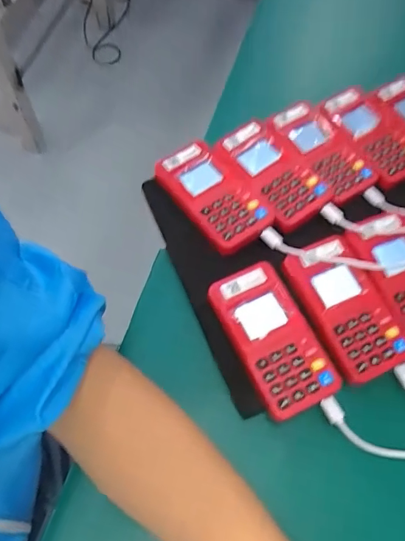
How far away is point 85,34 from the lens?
1339 mm

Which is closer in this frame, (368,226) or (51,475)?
(368,226)

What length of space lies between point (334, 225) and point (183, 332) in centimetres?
17.0

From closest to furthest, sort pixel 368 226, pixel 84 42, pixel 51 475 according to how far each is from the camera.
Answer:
pixel 368 226 → pixel 51 475 → pixel 84 42

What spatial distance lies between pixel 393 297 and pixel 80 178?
58.94 inches

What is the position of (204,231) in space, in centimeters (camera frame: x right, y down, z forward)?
(0.1, -3.5, 39.0)

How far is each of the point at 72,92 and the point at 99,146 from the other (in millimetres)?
198

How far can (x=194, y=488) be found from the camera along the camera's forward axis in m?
0.267

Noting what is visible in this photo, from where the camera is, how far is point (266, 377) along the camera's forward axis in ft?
1.090

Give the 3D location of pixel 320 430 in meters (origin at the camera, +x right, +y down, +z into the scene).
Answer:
(0.091, 0.123, 0.333)

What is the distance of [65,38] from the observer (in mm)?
1357

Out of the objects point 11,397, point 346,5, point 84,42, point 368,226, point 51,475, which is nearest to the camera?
point 11,397

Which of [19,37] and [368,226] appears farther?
[19,37]

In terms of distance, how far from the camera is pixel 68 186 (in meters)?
1.675

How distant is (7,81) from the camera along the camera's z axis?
101.6cm

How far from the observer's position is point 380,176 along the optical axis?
42.1 centimetres

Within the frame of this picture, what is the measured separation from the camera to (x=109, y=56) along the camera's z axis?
4.552 feet

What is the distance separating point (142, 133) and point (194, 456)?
4.761ft

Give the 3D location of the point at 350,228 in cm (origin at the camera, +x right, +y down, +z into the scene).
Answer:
(13.4, -3.8, 39.0)

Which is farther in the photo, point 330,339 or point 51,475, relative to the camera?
point 51,475

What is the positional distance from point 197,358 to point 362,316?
0.143 metres

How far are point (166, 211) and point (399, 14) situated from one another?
1.874ft

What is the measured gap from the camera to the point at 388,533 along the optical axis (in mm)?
309
